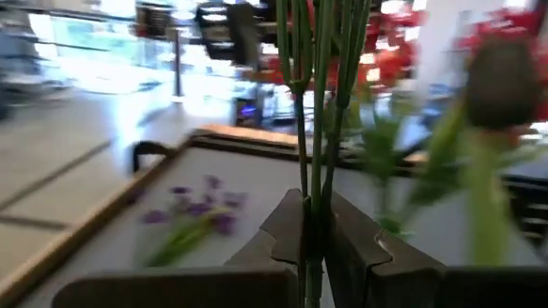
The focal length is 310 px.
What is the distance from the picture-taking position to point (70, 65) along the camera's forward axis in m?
3.993

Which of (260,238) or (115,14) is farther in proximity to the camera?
(115,14)

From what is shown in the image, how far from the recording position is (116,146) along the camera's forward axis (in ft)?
8.727

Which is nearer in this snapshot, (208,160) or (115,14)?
(208,160)

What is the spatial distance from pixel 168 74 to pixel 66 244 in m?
3.939

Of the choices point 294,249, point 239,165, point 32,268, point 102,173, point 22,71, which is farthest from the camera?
point 22,71

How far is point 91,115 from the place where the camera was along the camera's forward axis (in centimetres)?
324.8

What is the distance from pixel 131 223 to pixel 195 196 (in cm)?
12.5

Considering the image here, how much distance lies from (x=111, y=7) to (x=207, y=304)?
4.645 metres

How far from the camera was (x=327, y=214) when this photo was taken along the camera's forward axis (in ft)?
0.284

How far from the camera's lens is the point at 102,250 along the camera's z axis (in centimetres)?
43.0

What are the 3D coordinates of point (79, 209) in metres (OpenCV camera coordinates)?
(-1.146, 0.329, 1.826)

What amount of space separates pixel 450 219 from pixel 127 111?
11.678ft

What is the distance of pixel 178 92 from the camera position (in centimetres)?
399.0

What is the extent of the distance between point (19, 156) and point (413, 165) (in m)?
2.758

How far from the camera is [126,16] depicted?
3.846 m

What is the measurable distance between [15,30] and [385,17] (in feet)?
14.751

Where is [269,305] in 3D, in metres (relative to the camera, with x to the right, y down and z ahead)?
(-0.001, 0.018, 0.036)

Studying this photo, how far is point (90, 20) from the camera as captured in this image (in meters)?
3.825

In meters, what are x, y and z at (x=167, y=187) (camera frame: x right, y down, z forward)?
(-0.207, 0.065, 0.601)

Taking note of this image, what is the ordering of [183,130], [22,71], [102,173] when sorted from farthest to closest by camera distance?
[22,71]
[183,130]
[102,173]

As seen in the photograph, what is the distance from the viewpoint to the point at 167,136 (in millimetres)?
2919
